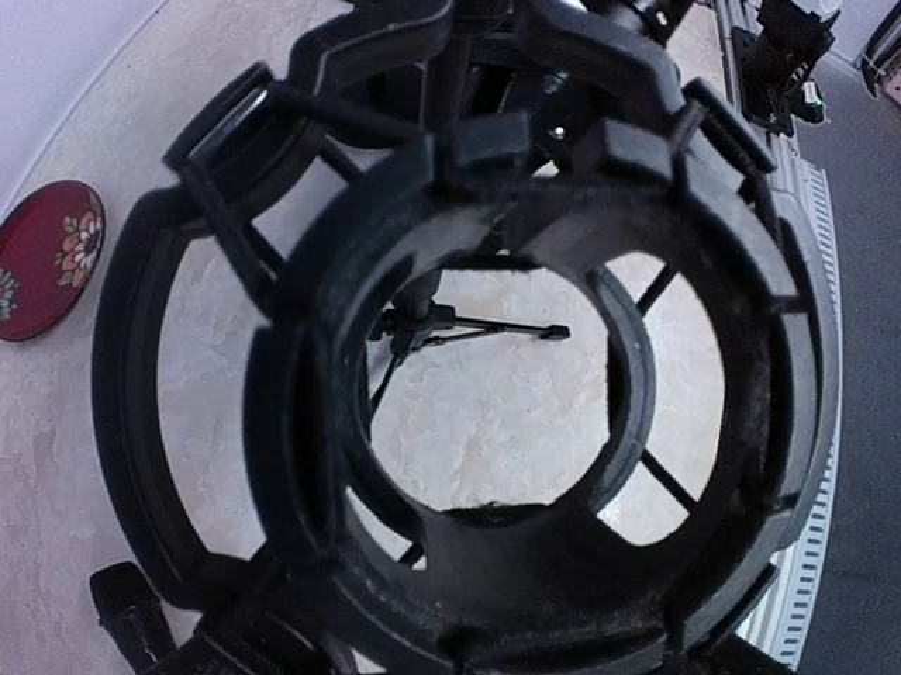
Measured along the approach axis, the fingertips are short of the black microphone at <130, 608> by 7.6 centimeters.
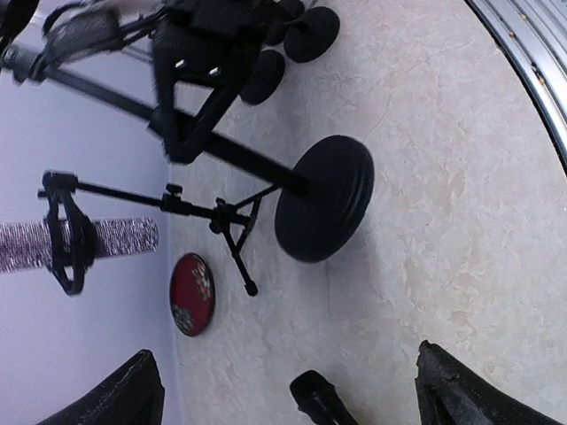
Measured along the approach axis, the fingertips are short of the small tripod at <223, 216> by 32.1 centimeters.
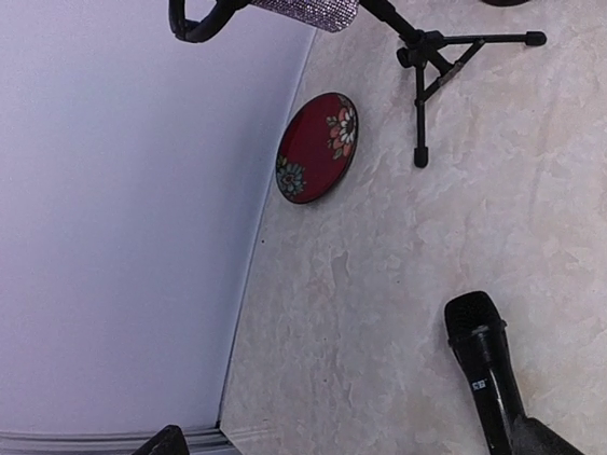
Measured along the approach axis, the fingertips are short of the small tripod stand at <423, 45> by 30.9 centimeters.
